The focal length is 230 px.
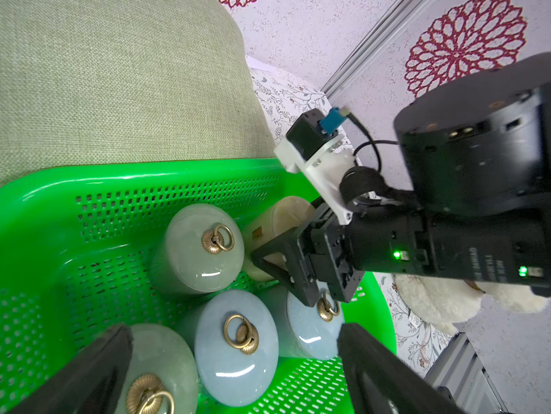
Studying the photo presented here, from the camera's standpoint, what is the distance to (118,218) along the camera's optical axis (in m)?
0.205

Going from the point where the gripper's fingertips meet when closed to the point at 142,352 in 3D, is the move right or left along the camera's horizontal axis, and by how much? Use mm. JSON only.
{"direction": "left", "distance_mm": 72}

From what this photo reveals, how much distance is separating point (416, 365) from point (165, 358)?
1.657 ft

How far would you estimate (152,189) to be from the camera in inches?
7.95

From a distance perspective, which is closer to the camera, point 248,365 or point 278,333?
point 248,365

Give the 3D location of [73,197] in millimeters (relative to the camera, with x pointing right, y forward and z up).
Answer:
(-156, 157, 7)

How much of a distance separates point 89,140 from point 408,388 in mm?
225

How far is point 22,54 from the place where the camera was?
135mm

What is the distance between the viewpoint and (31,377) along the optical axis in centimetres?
13.1

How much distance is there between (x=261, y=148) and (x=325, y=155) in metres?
0.130

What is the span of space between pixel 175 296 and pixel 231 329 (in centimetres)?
8.1

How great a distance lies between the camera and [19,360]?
0.126 m

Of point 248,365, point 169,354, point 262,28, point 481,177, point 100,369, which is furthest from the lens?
point 262,28

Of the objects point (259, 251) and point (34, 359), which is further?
point (259, 251)

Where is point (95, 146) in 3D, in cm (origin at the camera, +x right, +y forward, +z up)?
(-14.3, 16.4, 4.5)

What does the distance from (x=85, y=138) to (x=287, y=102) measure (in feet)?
1.656

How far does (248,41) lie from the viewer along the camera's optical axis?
0.553 m

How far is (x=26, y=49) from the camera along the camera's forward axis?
136mm

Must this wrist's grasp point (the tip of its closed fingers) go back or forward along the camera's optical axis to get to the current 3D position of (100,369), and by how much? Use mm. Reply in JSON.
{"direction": "back", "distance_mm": 30}

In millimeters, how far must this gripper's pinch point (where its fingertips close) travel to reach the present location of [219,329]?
97

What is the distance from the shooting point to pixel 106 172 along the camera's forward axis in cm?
16.7

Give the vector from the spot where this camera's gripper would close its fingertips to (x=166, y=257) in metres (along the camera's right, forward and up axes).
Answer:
(-0.078, 0.089, 0.010)

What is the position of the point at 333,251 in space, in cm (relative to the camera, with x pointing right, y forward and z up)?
(4.4, 19.3, -3.3)

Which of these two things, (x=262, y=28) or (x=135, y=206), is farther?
(x=262, y=28)

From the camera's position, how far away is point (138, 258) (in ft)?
0.778

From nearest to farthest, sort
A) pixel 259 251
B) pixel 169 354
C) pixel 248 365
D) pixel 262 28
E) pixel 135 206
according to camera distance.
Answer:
pixel 169 354 → pixel 248 365 → pixel 135 206 → pixel 259 251 → pixel 262 28

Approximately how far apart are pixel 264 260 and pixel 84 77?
0.713 feet
